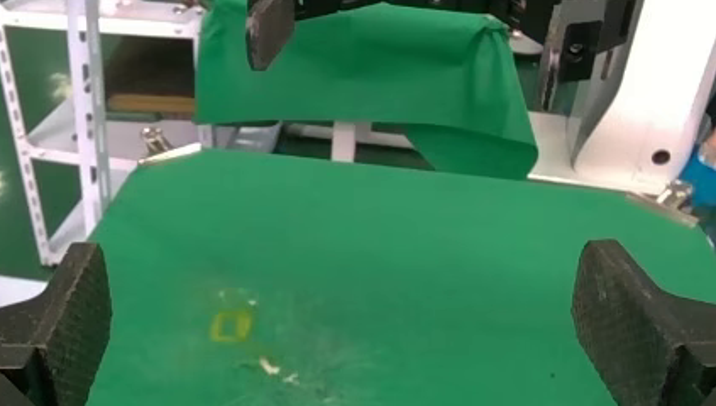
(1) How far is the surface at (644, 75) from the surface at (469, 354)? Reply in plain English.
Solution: The estimated distance from the surface at (469, 354) to the surface at (644, 75) is 6.6 ft.
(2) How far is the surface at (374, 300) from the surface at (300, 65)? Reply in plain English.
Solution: The estimated distance from the surface at (300, 65) to the surface at (374, 300) is 3.2 ft.
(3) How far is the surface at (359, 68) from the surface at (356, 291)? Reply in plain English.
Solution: The estimated distance from the surface at (356, 291) to the surface at (359, 68) is 3.2 ft.
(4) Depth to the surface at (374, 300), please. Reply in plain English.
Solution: Measured from the camera, the surface at (374, 300) is 2.2 ft away.
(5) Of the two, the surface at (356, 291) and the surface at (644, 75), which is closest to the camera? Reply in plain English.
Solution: Comparing the surface at (356, 291) with the surface at (644, 75), the nearer to the camera is the surface at (356, 291).
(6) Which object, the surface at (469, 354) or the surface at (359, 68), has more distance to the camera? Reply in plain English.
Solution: Looking at the surface at (469, 354) and the surface at (359, 68), the one further back is the surface at (359, 68).
